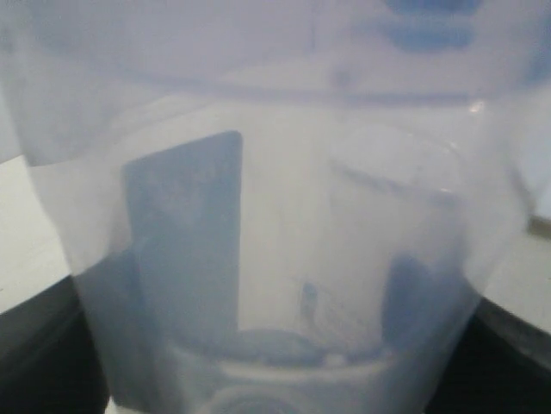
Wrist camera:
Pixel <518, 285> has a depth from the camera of 209 mm.
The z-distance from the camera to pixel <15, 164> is 363 mm.
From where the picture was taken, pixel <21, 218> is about 292 mm away.
